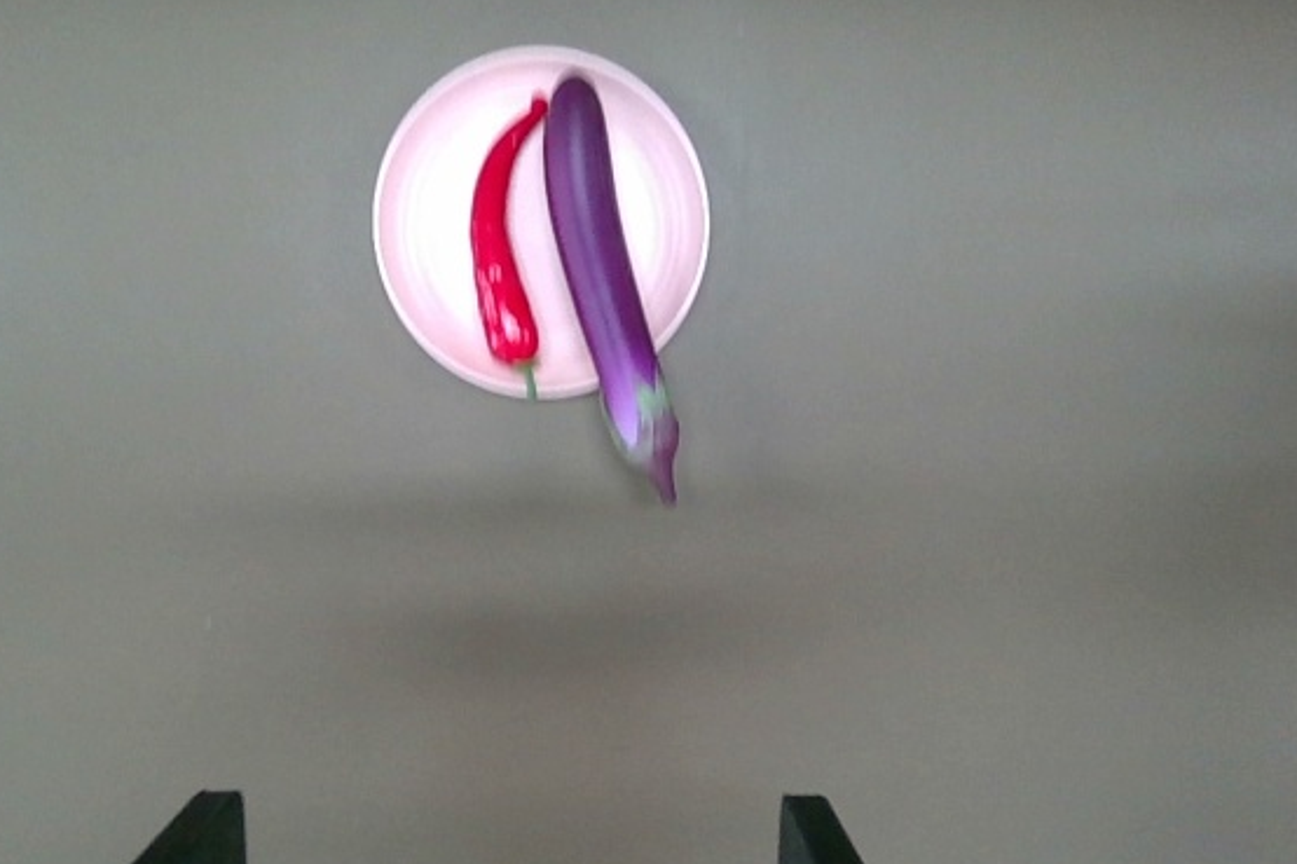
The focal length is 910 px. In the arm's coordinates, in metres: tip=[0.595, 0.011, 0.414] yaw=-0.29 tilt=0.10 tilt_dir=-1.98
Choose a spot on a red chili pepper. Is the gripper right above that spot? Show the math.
Red chili pepper: at (511, 336)
Spot straight below the gripper: (565, 445)
Error right in the image: about -0.030 m
Error up in the image: about 0.070 m
Image right, in the arm's axes = (cos(yaw), sin(yaw)) = (cos(-0.29), sin(-0.29)) = (0.958, -0.286)
Image up, in the arm's axes = (-sin(yaw), cos(yaw)) = (0.286, 0.958)
Move = error right * image right + error up * image up = -0.030 * (0.958, -0.286) + 0.070 * (0.286, 0.958) = (-0.009, 0.076) m
Target = tip + move = (0.595, 0.011) + (-0.009, 0.076) = (0.586, 0.087) m
Distance to move = sqrt((-0.009)^2 + 0.076^2) = 0.077 m
Lined up (within 0.02 m)? 0.077 >= 0.02, so no
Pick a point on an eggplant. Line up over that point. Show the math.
Eggplant: at (579, 165)
Spot straight below the gripper: (565, 445)
Error right in the image: about 0.012 m
Error up in the image: about 0.164 m
Image right, in the arm's axes = (cos(yaw), sin(yaw)) = (cos(-0.29), sin(-0.29)) = (0.958, -0.286)
Image up, in the arm's axes = (-sin(yaw), cos(yaw)) = (0.286, 0.958)
Move = error right * image right + error up * image up = 0.012 * (0.958, -0.286) + 0.164 * (0.286, 0.958) = (0.058, 0.154) m
Target = tip + move = (0.595, 0.011) + (0.058, 0.154) = (0.653, 0.165) m
Distance to move = sqrt(0.058^2 + 0.154^2) = 0.165 m
Lined up already (within 0.02 m)? 0.165 >= 0.02, so no
